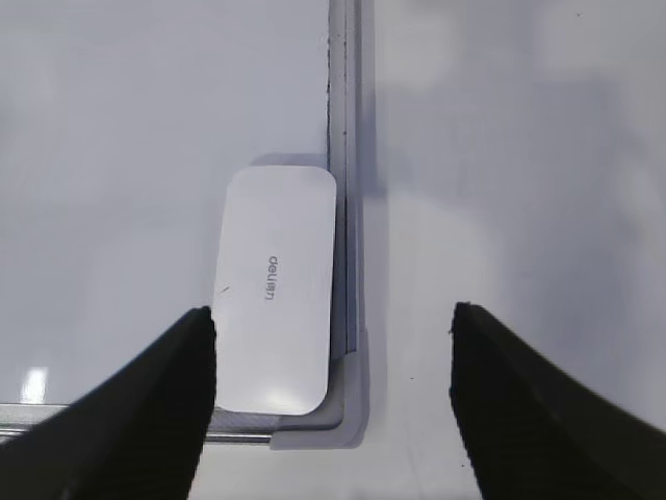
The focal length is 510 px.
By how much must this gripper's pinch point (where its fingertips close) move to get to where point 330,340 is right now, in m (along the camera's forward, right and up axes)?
(0.146, -0.001, -0.031)

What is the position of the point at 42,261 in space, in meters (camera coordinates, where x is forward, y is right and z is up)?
(0.318, -0.181, -0.019)

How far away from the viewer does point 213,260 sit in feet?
1.019

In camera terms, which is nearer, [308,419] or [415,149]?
[308,419]

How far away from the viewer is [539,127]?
32.9 cm

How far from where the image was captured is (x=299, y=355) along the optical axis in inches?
10.19

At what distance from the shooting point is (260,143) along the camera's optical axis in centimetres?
33.0

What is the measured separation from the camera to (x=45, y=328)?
0.305 meters

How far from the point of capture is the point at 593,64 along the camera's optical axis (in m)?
0.339

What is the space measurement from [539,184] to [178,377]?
27.8 cm

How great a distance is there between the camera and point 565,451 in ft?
0.221

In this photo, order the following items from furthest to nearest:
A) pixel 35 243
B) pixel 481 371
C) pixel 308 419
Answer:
pixel 35 243 → pixel 308 419 → pixel 481 371

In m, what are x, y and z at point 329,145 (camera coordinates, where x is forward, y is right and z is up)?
(0.326, -0.004, 0.055)

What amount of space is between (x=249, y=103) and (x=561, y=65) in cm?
20.8

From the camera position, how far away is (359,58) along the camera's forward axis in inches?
13.83

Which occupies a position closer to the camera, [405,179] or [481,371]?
[481,371]

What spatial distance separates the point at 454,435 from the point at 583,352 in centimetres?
8.6

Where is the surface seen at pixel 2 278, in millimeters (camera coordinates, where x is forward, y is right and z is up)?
(316, -204, -29)

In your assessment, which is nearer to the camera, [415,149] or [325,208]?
[325,208]

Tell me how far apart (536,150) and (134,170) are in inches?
10.12

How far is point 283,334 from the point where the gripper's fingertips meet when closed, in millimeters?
145

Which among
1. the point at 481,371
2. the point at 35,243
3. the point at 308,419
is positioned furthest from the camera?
the point at 35,243

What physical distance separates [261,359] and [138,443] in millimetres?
186

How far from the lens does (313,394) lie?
0.256 metres

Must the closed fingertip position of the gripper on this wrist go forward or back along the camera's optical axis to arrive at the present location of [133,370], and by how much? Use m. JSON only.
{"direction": "back", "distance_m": 0.032}

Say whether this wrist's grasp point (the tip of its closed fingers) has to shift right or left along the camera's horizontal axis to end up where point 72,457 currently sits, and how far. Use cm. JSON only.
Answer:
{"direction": "left", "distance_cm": 3.2}

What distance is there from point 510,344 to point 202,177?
0.264m
